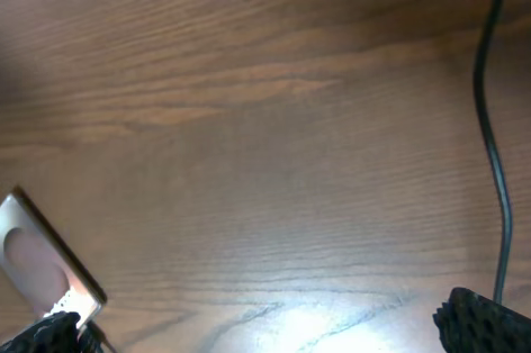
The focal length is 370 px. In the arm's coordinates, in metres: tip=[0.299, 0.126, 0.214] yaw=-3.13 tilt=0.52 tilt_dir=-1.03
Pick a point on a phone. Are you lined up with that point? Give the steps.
Phone: pixel (48, 274)
Where the gripper would land: (321, 247)
Error right in the image ≈ -0.281 m
Error up in the image ≈ -0.040 m
Image right, in the arm's axes = (cos(yaw), sin(yaw)) = (cos(-3.13), sin(-3.13)) = (-1.000, -0.012)
Image up, in the arm's axes = (-sin(yaw), cos(yaw)) = (0.012, -1.000)
Move = error right × image right + error up × image up = -0.281 × (-1.000, -0.012) + (-0.040) × (0.012, -1.000) = (0.281, 0.043) m
Goal = tip + move = (0.299, 0.126) + (0.281, 0.043) = (0.580, 0.169) m
Length of the move = √(0.281² + 0.043²) = 0.284 m
Lined up (within 0.02 m)? 0.284 ≥ 0.02, so no
